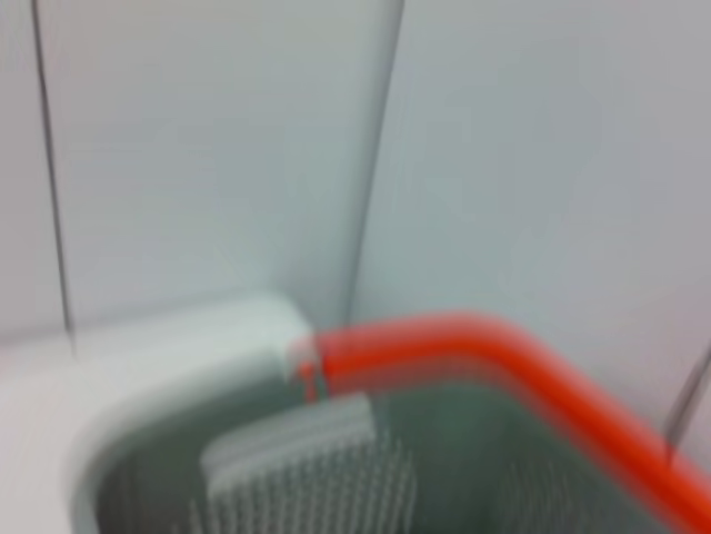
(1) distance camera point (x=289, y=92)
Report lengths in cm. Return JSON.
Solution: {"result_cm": 61.5}
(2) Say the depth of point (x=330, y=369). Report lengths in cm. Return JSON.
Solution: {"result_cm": 35.9}
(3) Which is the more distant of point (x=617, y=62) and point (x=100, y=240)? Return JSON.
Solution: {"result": "point (x=100, y=240)"}
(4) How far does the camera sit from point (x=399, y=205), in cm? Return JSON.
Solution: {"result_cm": 64.4}
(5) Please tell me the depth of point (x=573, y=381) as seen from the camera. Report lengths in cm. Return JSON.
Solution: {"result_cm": 36.3}
